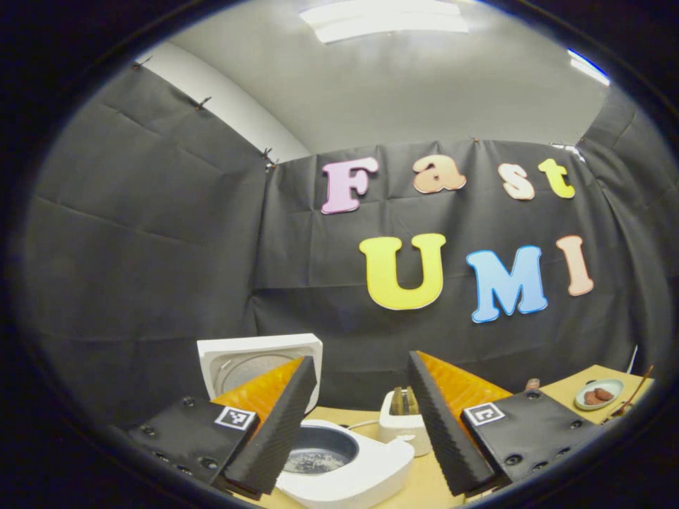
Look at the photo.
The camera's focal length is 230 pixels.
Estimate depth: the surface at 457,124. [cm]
Somewhere near 208.5 cm.

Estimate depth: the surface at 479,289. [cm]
Somewhere near 73.5 cm.

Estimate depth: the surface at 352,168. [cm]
Somewhere near 113.4 cm.

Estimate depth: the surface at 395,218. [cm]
Somewhere near 95.0 cm.

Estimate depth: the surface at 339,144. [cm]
Somewhere near 290.8 cm.

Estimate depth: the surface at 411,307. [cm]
Somewhere near 79.3 cm.

